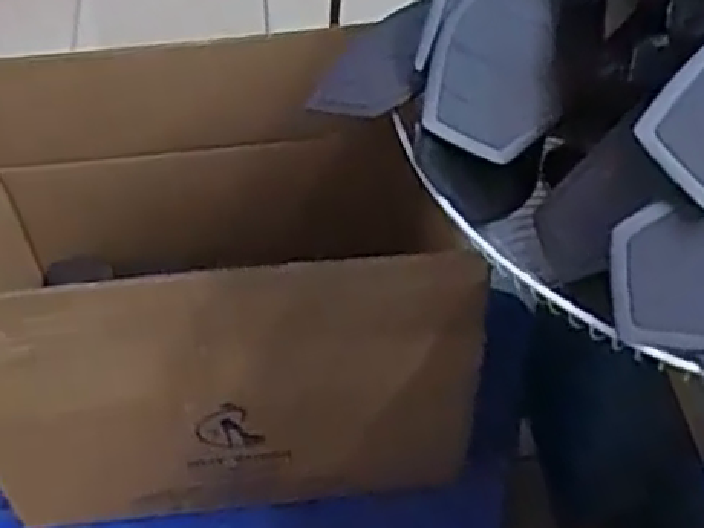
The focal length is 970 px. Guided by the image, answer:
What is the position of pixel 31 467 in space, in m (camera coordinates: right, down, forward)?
(-0.289, 0.182, 0.881)

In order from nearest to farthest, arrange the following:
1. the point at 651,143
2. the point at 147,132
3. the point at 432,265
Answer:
the point at 651,143 → the point at 432,265 → the point at 147,132

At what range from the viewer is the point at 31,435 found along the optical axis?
0.84 metres

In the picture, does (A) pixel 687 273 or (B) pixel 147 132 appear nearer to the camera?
(A) pixel 687 273

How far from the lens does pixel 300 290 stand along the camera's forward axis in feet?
2.37

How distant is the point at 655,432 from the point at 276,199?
443 mm

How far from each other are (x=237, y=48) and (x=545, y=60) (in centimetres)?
39.9

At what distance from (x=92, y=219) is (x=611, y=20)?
2.211 ft

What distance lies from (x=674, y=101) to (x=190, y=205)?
683 mm

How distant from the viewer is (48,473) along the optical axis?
0.89 m

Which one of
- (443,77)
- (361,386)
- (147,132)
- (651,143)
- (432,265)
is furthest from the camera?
(147,132)

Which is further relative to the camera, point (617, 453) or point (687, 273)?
point (617, 453)

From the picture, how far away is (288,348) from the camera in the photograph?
2.532 feet

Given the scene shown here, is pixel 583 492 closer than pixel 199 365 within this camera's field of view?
No

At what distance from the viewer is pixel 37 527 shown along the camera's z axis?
0.99 m

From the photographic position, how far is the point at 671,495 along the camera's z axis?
980mm

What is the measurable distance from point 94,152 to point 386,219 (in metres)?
0.31

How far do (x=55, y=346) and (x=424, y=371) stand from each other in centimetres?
29.6

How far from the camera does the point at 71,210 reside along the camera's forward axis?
40.52 inches

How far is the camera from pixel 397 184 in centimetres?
99.4

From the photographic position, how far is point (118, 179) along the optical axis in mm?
998

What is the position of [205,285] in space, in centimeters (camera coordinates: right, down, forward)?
(-10.7, 1.5, 71.2)

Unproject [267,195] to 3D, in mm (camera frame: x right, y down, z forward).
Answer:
(-90, -73, 1017)
